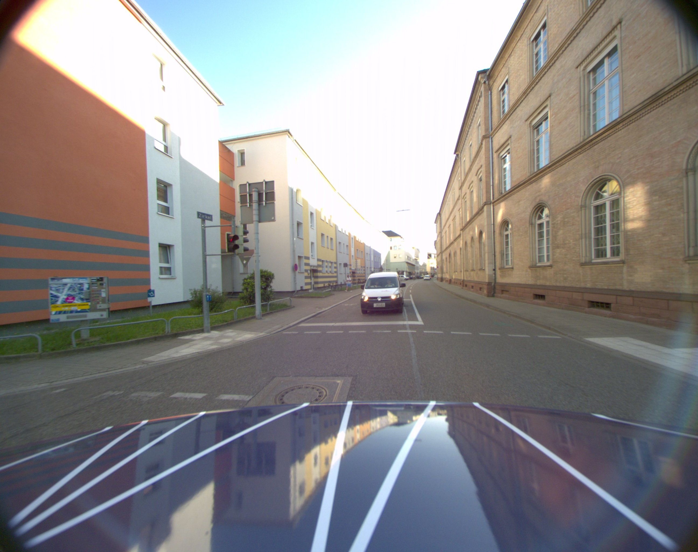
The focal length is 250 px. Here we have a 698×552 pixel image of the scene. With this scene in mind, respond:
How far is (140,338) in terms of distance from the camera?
6.57 m

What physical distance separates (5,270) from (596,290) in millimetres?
17103

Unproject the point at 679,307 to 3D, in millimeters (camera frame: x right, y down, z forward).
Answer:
(7867, 690, 5851)

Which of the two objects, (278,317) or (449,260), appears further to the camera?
(449,260)

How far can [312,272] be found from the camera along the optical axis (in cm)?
2337

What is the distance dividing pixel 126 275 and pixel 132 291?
0.66m

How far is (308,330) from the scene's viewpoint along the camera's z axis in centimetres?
841

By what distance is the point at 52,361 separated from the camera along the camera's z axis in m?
5.29

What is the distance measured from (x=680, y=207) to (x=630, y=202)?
1270 millimetres

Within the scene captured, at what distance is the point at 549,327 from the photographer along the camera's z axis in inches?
299

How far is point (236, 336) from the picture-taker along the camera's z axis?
7549 millimetres

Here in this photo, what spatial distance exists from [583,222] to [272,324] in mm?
11790

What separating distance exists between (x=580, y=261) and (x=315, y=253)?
1856cm

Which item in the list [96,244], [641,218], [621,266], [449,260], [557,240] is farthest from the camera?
[449,260]

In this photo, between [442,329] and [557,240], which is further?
[557,240]

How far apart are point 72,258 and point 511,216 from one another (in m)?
18.5

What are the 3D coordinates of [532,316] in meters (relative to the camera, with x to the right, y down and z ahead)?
(6.90, 1.44, 9.29)

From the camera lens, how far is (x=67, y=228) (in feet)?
24.4

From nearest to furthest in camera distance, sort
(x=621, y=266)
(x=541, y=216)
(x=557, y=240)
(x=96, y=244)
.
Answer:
(x=621, y=266)
(x=96, y=244)
(x=557, y=240)
(x=541, y=216)

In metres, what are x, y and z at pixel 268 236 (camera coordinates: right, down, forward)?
(-6.15, -3.19, 18.39)

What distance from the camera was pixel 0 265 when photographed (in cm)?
611

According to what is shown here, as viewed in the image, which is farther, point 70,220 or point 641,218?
point 70,220

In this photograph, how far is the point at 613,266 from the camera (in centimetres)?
781
